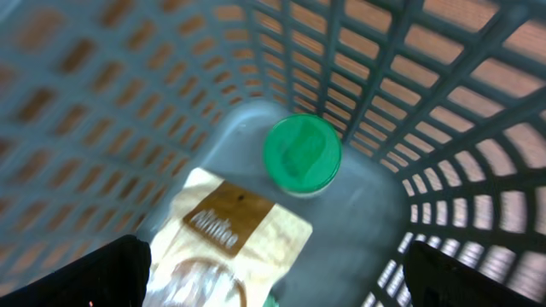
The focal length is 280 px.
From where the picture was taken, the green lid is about 9 inches away.
